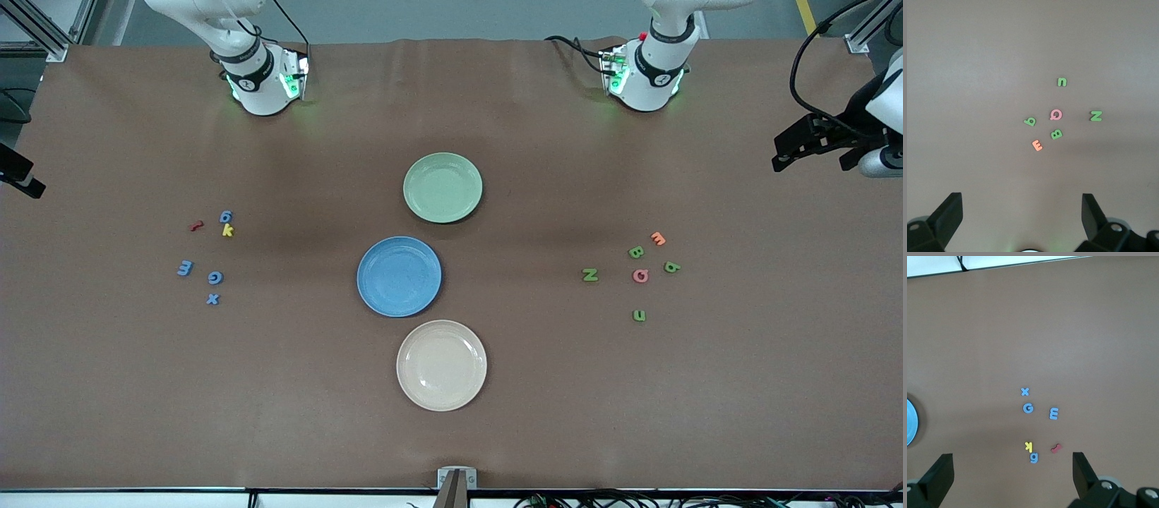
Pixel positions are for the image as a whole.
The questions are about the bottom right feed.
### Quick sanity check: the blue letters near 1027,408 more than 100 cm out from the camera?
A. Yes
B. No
B

